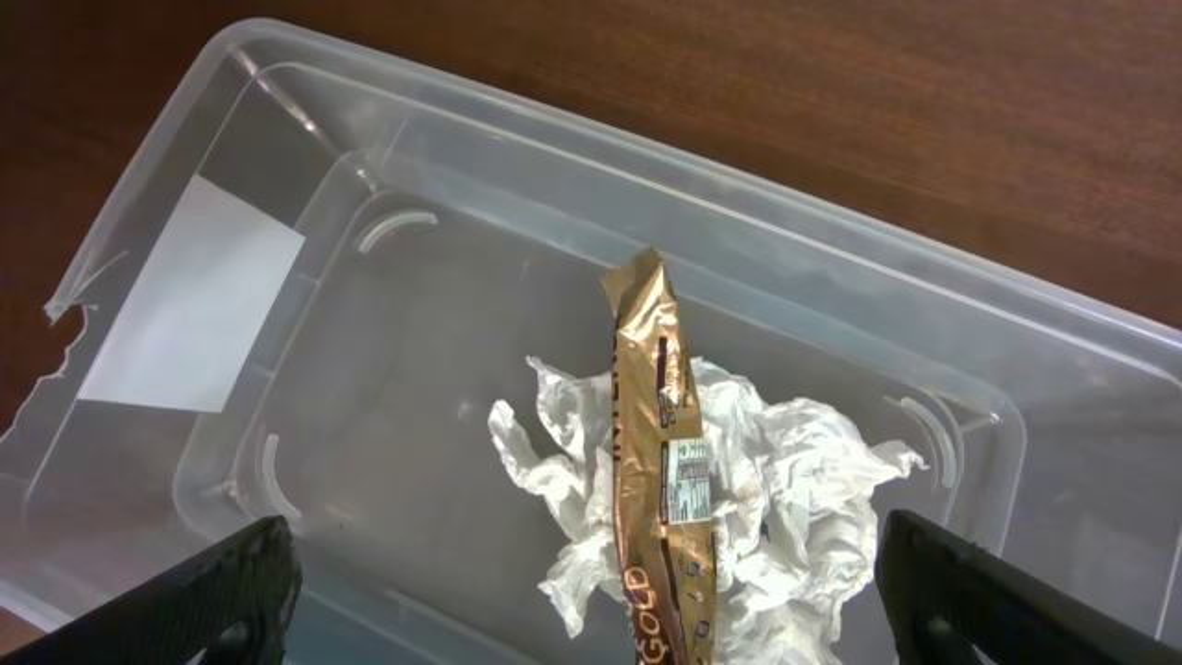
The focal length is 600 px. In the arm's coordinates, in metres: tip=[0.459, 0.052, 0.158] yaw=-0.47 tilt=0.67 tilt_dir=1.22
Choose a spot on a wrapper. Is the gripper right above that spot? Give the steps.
Wrapper: at (651, 425)
Going straight down, the gripper lands at: (618, 499)
Offset right in the picture: about 0.011 m
Offset up in the picture: about 0.026 m
Picture right, in the arm's axes = (cos(yaw), sin(yaw)) = (cos(-0.47), sin(-0.47)) = (0.892, -0.453)
Picture up, in the arm's axes = (-sin(yaw), cos(yaw)) = (0.453, 0.892)
Move = offset right * picture right + offset up * picture up = 0.011 * (0.892, -0.453) + 0.026 * (0.453, 0.892) = (0.022, 0.018) m
Goal = tip + move = (0.459, 0.052) + (0.022, 0.018) = (0.481, 0.070) m
Length of the move = sqrt(0.022^2 + 0.018^2) = 0.028 m
Lined up (within 0.02 m)? 0.028 >= 0.02, so no
